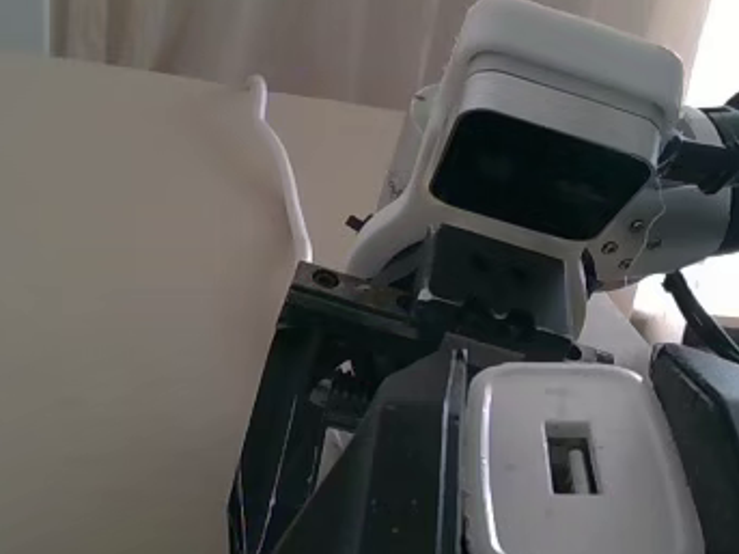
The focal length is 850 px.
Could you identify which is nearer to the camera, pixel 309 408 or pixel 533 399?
pixel 533 399

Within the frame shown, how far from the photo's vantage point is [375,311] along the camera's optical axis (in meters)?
0.190

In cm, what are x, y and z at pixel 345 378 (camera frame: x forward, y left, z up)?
(20.0, 0.5, -2.4)

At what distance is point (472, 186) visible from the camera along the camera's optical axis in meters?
0.178

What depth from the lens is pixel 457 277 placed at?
0.193 metres

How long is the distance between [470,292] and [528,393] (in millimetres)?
105

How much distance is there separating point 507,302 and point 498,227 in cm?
1.7

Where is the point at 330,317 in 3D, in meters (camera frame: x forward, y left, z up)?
(0.184, 0.008, -0.009)

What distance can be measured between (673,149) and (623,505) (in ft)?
0.389

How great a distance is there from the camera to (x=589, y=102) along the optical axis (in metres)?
0.161

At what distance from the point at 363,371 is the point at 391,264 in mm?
31

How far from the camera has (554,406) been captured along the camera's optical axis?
87 mm

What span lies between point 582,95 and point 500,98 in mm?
17

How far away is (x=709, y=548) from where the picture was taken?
6.9cm

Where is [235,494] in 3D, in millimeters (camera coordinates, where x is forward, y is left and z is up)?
(162, 25, -41)

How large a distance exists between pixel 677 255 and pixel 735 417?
0.841 ft

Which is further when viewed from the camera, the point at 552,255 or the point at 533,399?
the point at 552,255

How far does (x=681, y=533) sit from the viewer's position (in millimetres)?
70

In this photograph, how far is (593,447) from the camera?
0.267 ft

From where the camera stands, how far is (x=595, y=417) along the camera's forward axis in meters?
0.085
